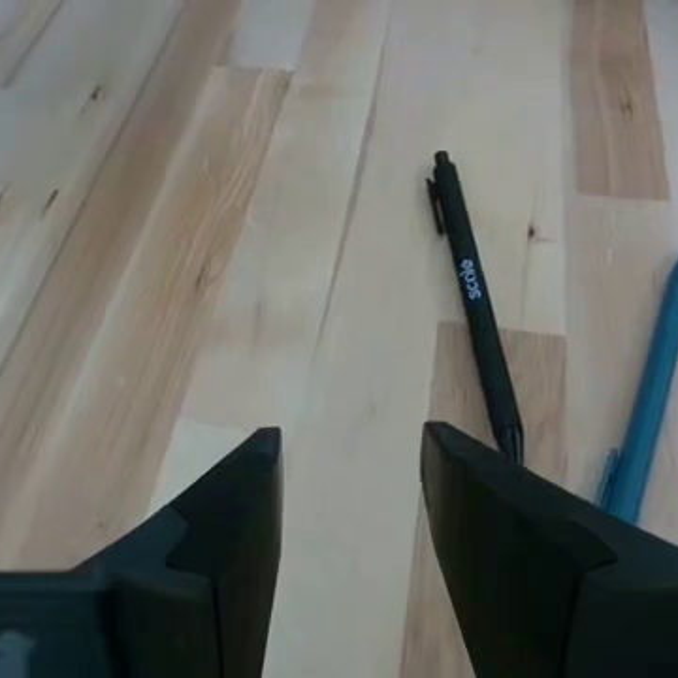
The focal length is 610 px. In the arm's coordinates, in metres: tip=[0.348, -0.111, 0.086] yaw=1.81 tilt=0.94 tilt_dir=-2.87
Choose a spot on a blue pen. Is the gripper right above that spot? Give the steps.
Blue pen: at (628, 468)
Where the gripper would land: (341, 579)
Gap right in the picture ≈ 0.093 m
Gap up in the picture ≈ 0.030 m
Picture right, in the arm's axes = (cos(yaw), sin(yaw)) = (cos(1.81), sin(1.81)) = (-0.237, 0.972)
Picture up, in the arm's axes = (-sin(yaw), cos(yaw)) = (-0.972, -0.237)
Move = gap right · picture right + gap up · picture up = 0.093 · (-0.237, 0.972) + 0.030 · (-0.972, -0.237) = (-0.051, 0.083) m
Goal = tip + move = (0.348, -0.111) + (-0.051, 0.083) = (0.297, -0.028) m
Length of the move = √((-0.051)² + 0.083²) = 0.097 m
Lined up (within 0.02 m)? 0.097 ≥ 0.02, so no
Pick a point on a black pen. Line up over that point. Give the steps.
Black pen: at (447, 198)
Where the gripper would land: (341, 579)
Gap right in the picture ≈ 0.051 m
Gap up in the picture ≈ 0.150 m
Picture right, in the arm's axes = (cos(yaw), sin(yaw)) = (cos(1.81), sin(1.81)) = (-0.237, 0.972)
Picture up, in the arm's axes = (-sin(yaw), cos(yaw)) = (-0.972, -0.237)
Move = gap right · picture right + gap up · picture up = 0.051 · (-0.237, 0.972) + 0.150 · (-0.972, -0.237) = (-0.158, 0.014) m
Goal = tip + move = (0.348, -0.111) + (-0.158, 0.014) = (0.190, -0.097) m
Length of the move = √((-0.158)² + 0.014²) = 0.159 m
Lined up before the move (within 0.02 m)? 0.159 ≥ 0.02, so no
